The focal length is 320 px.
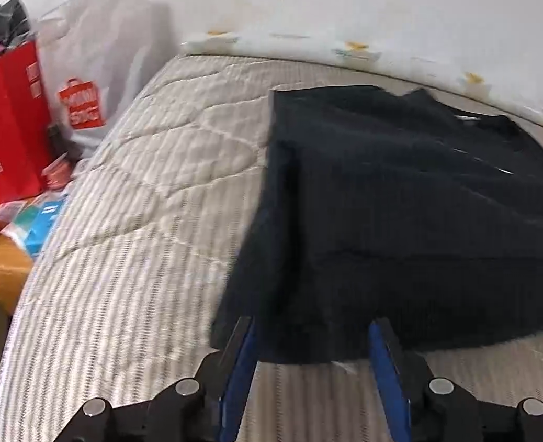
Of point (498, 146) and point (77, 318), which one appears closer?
point (77, 318)

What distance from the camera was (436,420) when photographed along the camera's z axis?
0.061m

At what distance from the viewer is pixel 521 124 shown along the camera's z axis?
48.5 centimetres

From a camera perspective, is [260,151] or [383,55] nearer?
[260,151]

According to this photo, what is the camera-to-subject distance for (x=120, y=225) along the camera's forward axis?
0.236m

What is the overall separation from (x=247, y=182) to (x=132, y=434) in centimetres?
23.0

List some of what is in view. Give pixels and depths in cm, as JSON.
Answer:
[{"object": "white shopping bag", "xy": [80, 111], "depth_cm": 48.5}]

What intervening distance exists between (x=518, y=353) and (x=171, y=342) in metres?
0.239

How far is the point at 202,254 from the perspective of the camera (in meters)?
0.222

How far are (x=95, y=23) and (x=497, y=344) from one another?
0.638 meters

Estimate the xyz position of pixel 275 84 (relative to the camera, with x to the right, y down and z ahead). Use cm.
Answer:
(0.2, -19.5, 43.2)

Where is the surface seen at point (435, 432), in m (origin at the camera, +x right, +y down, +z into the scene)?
(0.038, 0.050, 0.058)

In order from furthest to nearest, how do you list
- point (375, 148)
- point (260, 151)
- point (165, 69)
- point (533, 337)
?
point (165, 69) → point (260, 151) → point (375, 148) → point (533, 337)

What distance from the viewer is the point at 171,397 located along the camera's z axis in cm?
7.2

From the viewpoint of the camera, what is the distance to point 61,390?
0.472 feet

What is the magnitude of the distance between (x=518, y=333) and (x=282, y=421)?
0.599 ft

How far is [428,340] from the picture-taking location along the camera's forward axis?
0.574 feet

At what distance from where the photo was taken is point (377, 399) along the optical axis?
0.510 ft
